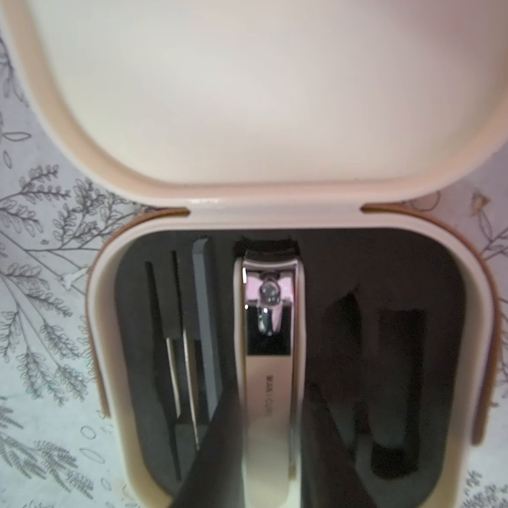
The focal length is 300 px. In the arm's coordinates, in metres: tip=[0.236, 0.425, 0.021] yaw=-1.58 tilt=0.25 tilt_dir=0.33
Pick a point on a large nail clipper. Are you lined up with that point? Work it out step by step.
Large nail clipper: at (271, 344)
Spot straight below the gripper: (272, 408)
Gap right in the picture ≈ 0.000 m
Gap up in the picture ≈ 0.023 m
Picture right, in the arm's axes = (cos(yaw), sin(yaw)) = (cos(-1.58), sin(-1.58)) = (-0.009, -1.000)
Picture up, in the arm's axes = (-sin(yaw), cos(yaw)) = (1.000, -0.009)
Move = gap right * picture right + gap up * picture up = 0.000 * (-0.009, -1.000) + 0.023 * (1.000, -0.009) = (0.023, 0.000) m
Goal = tip + move = (0.236, 0.425) + (0.023, 0.000) = (0.259, 0.425) m
Length of the move = sqrt(0.023^2 + 0.000^2) = 0.023 m
Lined up (within 0.02 m)? 0.023 >= 0.02, so no
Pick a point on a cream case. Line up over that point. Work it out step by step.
Cream case: at (474, 327)
Spot straight below the gripper: (272, 408)
Gap right in the picture ≈ 0.061 m
Gap up in the picture ≈ 0.026 m
Picture right, in the arm's axes = (cos(yaw), sin(yaw)) = (cos(-1.58), sin(-1.58)) = (-0.009, -1.000)
Picture up, in the arm's axes = (-sin(yaw), cos(yaw)) = (1.000, -0.009)
Move = gap right * picture right + gap up * picture up = 0.061 * (-0.009, -1.000) + 0.026 * (1.000, -0.009) = (0.025, -0.061) m
Goal = tip + move = (0.236, 0.425) + (0.025, -0.061) = (0.261, 0.364) m
Length of the move = sqrt(0.025^2 + (-0.061)^2) = 0.066 m
Lined up to begin with (within 0.02 m)? 0.066 >= 0.02, so no
